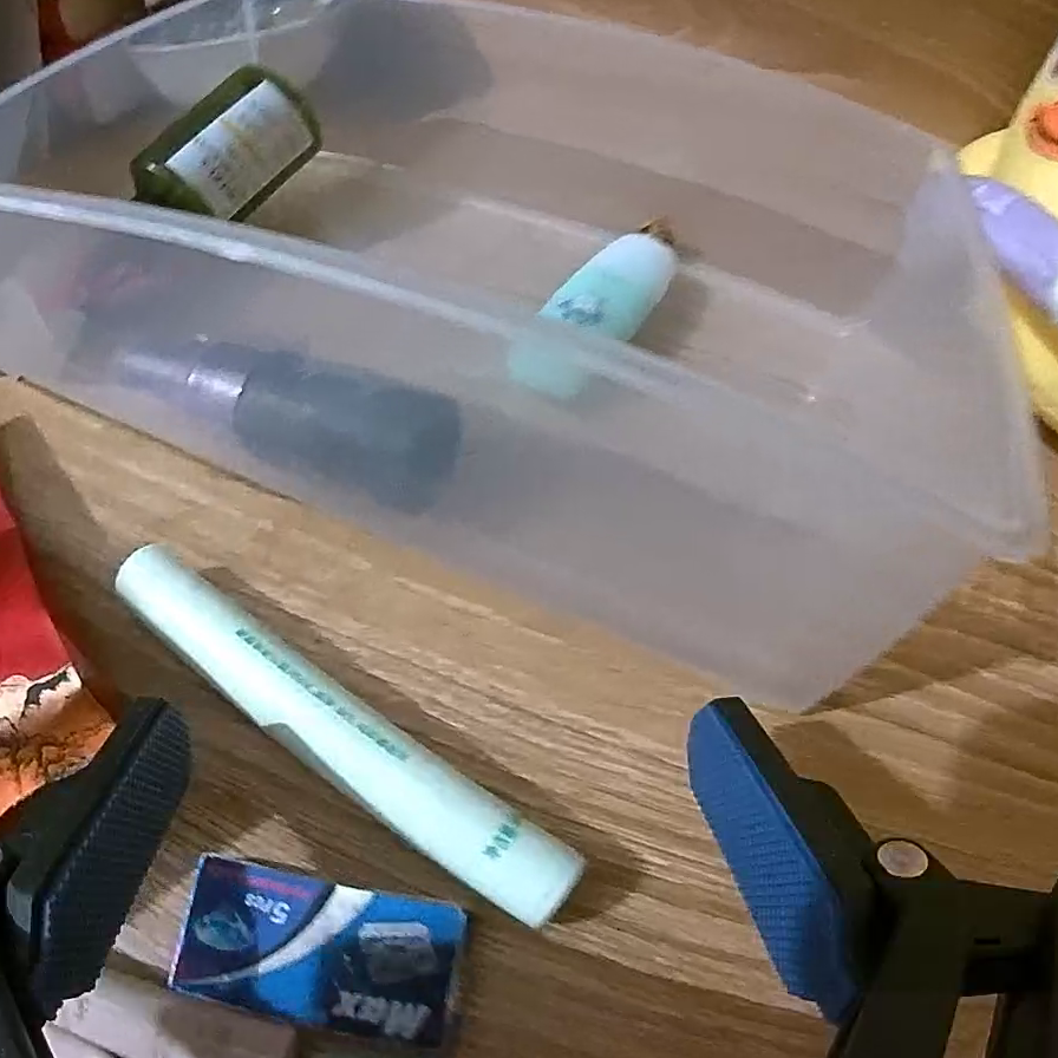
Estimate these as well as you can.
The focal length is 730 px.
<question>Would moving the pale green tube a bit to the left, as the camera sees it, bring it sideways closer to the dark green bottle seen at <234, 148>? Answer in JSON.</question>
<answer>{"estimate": "yes"}</answer>
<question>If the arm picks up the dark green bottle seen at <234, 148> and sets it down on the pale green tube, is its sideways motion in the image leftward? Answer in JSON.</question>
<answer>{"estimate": "no"}</answer>
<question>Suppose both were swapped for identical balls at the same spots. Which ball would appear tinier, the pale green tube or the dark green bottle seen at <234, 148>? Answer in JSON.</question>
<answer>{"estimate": "the dark green bottle"}</answer>
